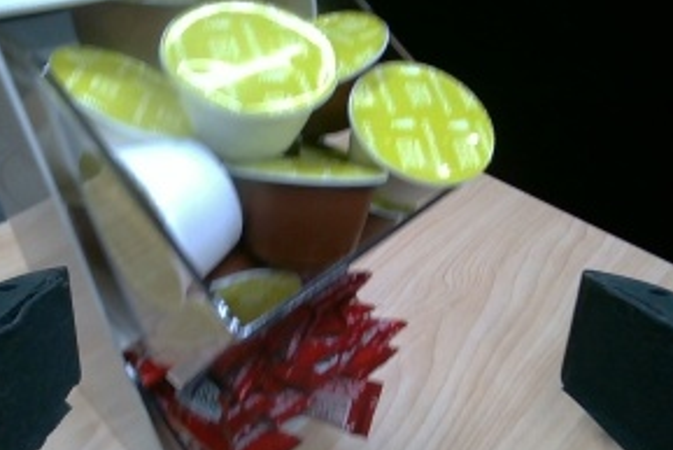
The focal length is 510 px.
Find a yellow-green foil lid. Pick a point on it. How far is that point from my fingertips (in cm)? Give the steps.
Where the fingertips would meet: at (316, 285), depth ≈ 11.2 cm
Yellow-green foil lid: at (420, 117), depth ≈ 17.3 cm
Ahead = object depth - fingertip depth = 17.3 - 11.2 = 6.1 cm
Right of the fingertips ≈ 4.2 cm
Down from the fingertips ≈ -5.4 cm
Distance = √(ahead² + right² + down²) = √(6.1² + 4.2² + (-5.4)²) = 9.2 cm
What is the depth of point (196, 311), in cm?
13.5
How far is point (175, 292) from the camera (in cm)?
14.0
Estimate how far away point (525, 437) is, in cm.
32.4
